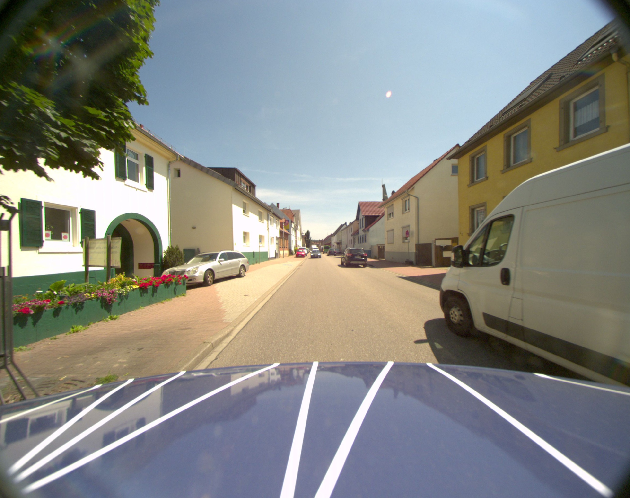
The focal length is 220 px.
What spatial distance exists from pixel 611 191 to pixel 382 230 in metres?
33.3

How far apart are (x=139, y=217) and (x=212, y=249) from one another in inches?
240

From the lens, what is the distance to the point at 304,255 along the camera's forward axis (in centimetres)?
3967

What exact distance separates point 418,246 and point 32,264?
68.3 ft

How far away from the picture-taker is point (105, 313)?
177 inches

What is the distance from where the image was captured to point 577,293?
2.02 m

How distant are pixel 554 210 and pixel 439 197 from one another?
1856 cm

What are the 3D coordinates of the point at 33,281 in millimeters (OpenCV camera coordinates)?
(-9273, 990, 7253)

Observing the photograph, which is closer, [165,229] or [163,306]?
[163,306]

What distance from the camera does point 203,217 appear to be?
685 inches

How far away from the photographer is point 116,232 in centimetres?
1213

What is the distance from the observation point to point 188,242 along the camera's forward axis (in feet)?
57.7

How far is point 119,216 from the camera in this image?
1042 cm

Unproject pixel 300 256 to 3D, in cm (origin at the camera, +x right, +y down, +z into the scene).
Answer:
(-282, 84, 3941)

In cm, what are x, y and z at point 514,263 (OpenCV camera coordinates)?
(248, 15, 277)

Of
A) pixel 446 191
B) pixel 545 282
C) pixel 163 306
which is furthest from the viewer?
pixel 446 191

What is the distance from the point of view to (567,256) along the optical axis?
210 centimetres

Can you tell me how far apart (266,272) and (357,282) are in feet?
24.4

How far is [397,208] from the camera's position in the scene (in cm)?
2262

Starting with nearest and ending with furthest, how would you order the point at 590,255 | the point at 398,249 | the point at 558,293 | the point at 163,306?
the point at 590,255 → the point at 558,293 → the point at 163,306 → the point at 398,249

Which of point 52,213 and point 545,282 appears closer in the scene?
point 545,282

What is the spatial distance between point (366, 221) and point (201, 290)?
3213cm

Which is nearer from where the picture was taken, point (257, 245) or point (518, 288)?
point (518, 288)
